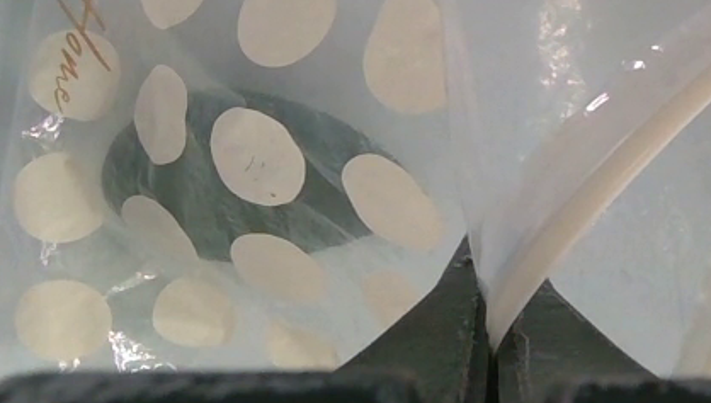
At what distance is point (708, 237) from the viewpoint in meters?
0.362

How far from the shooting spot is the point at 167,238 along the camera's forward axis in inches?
11.78

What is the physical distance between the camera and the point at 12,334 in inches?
11.33

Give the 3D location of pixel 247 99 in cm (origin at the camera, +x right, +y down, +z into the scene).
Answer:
(-4.0, -4.0, 29.7)

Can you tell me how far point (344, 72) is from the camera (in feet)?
0.998

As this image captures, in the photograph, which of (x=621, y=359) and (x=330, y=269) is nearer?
(x=621, y=359)

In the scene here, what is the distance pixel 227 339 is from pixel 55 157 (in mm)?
94

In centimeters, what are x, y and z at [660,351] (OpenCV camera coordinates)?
(15.7, 7.8, 36.1)

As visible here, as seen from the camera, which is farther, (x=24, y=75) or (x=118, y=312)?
(x=118, y=312)

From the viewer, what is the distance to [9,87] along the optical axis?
0.272 metres

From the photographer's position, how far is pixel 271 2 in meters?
0.295

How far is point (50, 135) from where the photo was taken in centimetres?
27.9

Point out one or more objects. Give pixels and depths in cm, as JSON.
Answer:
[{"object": "bag", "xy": [288, 0], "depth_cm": 29.6}]

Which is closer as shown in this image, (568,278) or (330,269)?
(330,269)

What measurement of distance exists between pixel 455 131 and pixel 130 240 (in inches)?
5.28

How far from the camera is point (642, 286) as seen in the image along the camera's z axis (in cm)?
35.2

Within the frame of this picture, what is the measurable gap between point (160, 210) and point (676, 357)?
26.0cm

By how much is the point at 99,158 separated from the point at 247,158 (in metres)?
0.051
